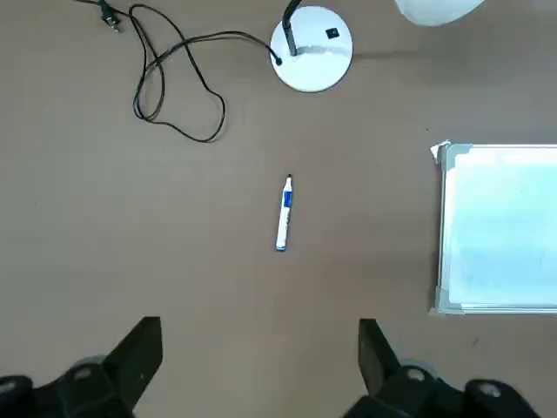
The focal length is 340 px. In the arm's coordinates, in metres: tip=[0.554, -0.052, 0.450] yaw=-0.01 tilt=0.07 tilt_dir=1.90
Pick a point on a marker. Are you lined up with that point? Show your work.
Marker: pixel (284, 213)
Where the gripper would land: (285, 226)
Error right in the picture ≈ -0.001 m
Error up in the picture ≈ 0.022 m
Picture right, in the arm's axes = (cos(yaw), sin(yaw)) = (cos(-0.01), sin(-0.01)) = (1.000, -0.010)
Picture up, in the arm's axes = (-sin(yaw), cos(yaw)) = (0.010, 1.000)
Move = error right * picture right + error up * picture up = -0.001 * (1.000, -0.010) + 0.022 * (0.010, 1.000) = (-0.001, 0.022) m
Goal = tip + move = (0.554, -0.052) + (-0.001, 0.022) = (0.553, -0.030) m
Distance to move = sqrt((-0.001)^2 + 0.022^2) = 0.022 m
Lined up (within 0.02 m)? 0.022 >= 0.02, so no
